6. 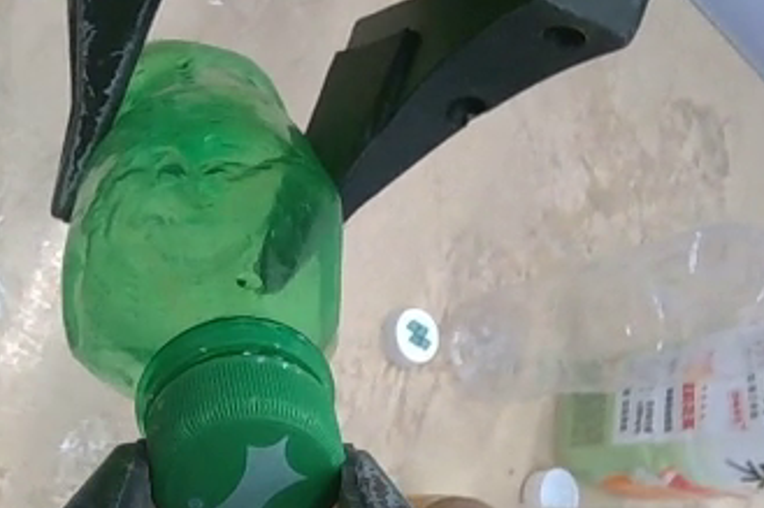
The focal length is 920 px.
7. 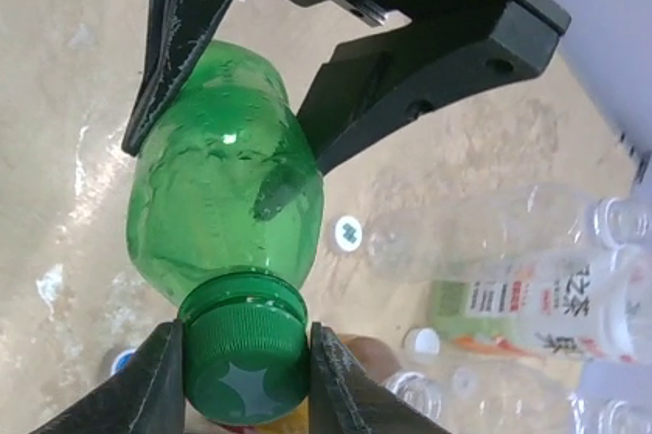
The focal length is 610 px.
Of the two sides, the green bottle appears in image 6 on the left.
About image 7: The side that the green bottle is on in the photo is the left.
